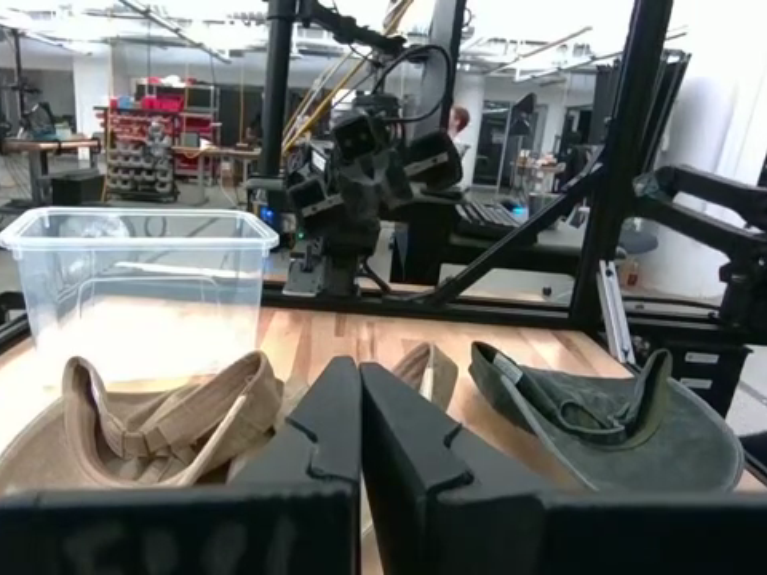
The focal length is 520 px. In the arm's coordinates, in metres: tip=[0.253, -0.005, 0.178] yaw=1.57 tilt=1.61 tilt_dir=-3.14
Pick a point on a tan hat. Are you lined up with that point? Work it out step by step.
Tan hat: pixel (107, 440)
Where the gripper would land if lowered vertically: below the image
Gap right in the image ≈ -0.152 m
Gap up in the image ≈ 0.221 m
Image right, in the arm's axes = (cos(yaw), sin(yaw)) = (cos(1.57), sin(1.57)) = (0.001, 1.000)
Image up, in the arm's axes = (-sin(yaw), cos(yaw)) = (-1.000, 0.001)
Move = gap right × image right + gap up × image up = -0.152 × (0.001, 1.000) + 0.221 × (-1.000, 0.001) = (-0.221, -0.152) m
New position = tip + move = (0.253, -0.005) + (-0.221, -0.152) = (0.032, -0.157) m
Distance to move = √((-0.221)² + (-0.152)²) = 0.268 m
Lined up (within 0.02 m)? 0.268 ≥ 0.02, so no
